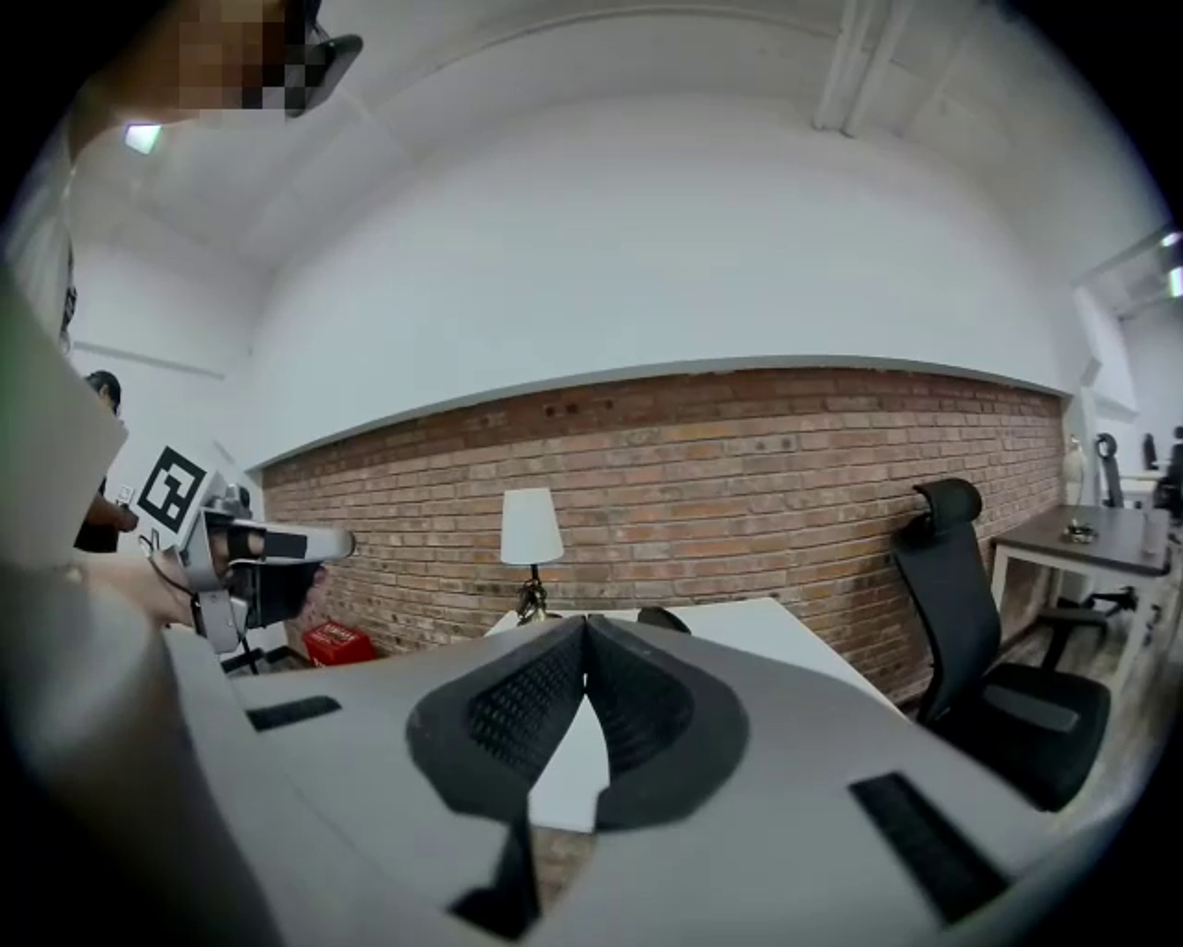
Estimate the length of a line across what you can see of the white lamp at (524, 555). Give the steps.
Physical size ≈ 14.0 cm
Edges: (501, 555), (561, 555)
Apparent size = 561 - 501 = 60 px
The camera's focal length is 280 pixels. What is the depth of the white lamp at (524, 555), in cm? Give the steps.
Distance = focal length × physical size / apparent size = 280 × 14.0 / 60 = 65.3 cm
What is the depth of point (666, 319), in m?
0.687
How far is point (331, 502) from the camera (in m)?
1.113
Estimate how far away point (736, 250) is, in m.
0.648
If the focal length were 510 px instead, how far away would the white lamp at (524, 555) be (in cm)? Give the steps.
Distance = focal length × physical size / apparent size = 510 × 14.0 / 60 = 119.0 cm
